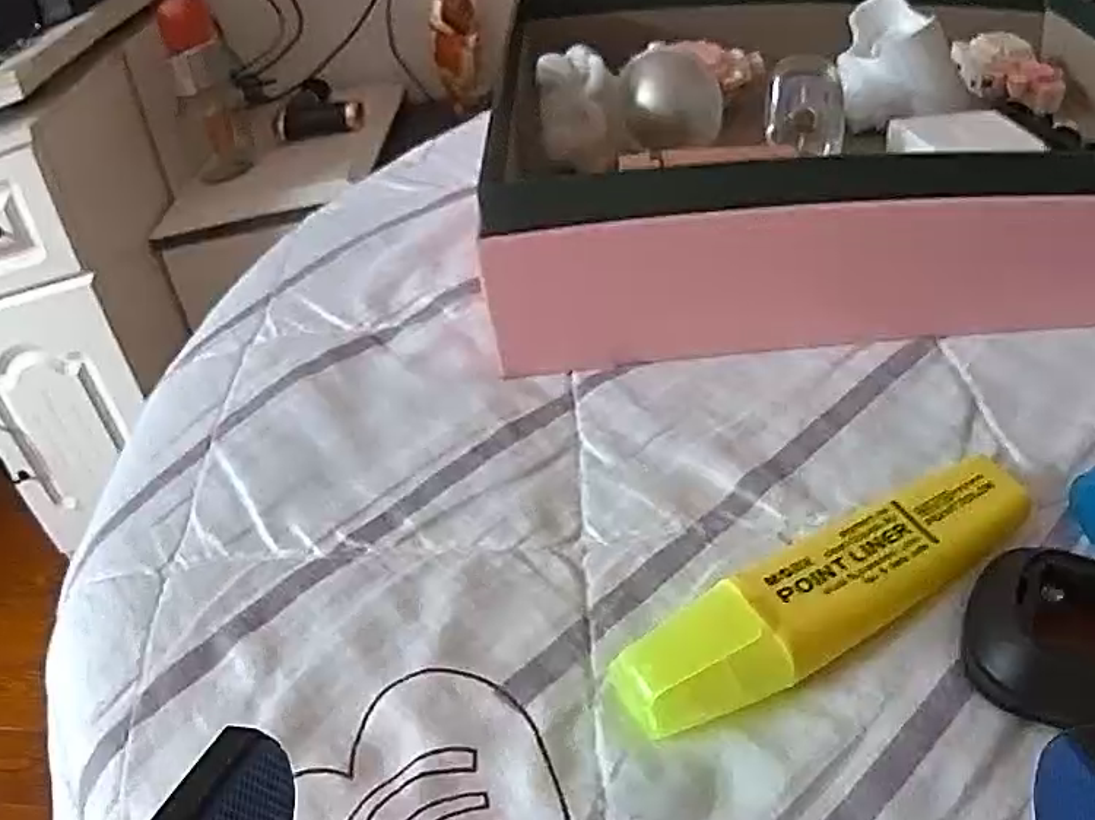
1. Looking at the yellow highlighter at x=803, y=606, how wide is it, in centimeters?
about 2.5 cm
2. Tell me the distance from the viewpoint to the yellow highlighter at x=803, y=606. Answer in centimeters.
about 17.3 cm
